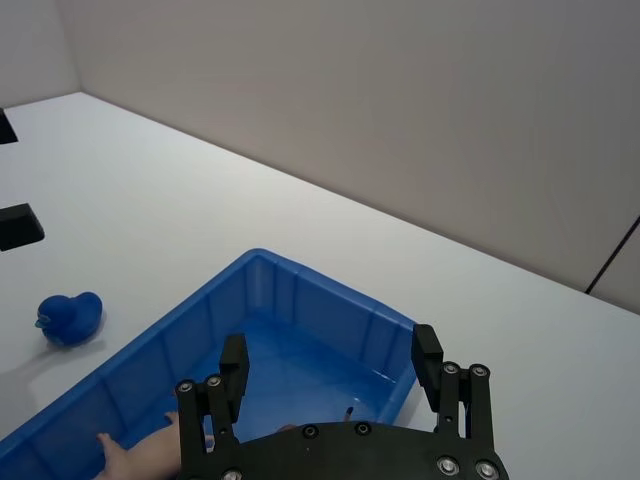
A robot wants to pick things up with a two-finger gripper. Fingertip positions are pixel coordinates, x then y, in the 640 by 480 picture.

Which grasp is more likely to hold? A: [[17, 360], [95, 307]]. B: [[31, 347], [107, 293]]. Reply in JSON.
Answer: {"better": "B", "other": "slips"}

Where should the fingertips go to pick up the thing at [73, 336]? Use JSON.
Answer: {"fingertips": [[35, 344], [108, 298]]}

